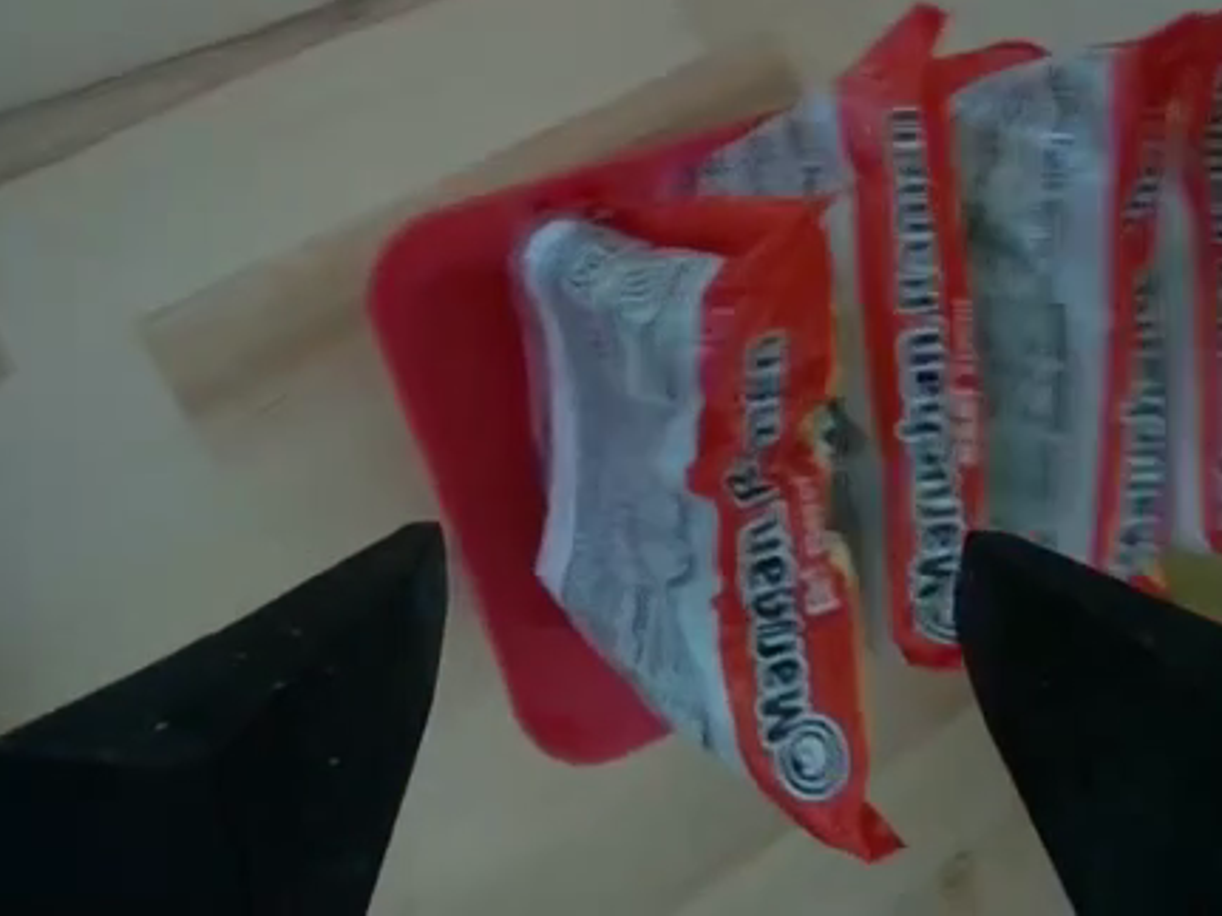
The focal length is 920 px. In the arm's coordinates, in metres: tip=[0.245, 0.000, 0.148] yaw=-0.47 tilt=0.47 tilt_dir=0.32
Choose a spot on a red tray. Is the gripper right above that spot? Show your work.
Red tray: pixel (457, 381)
Where the gripper would land: (488, 476)
Error right in the image ≈ -0.007 m
Error up in the image ≈ 0.025 m
Image right, in the arm's axes = (cos(yaw), sin(yaw)) = (cos(-0.47), sin(-0.47)) = (0.892, -0.453)
Image up, in the arm's axes = (-sin(yaw), cos(yaw)) = (0.453, 0.892)
Move = error right * image right + error up * image up = -0.007 * (0.892, -0.453) + 0.025 * (0.453, 0.892) = (0.005, 0.025) m
Goal = tip + move = (0.245, 0.000) + (0.005, 0.025) = (0.250, 0.025) m
Distance to move = sqrt(0.005^2 + 0.025^2) = 0.025 m
Lined up (within 0.02 m)? 0.025 >= 0.02, so no
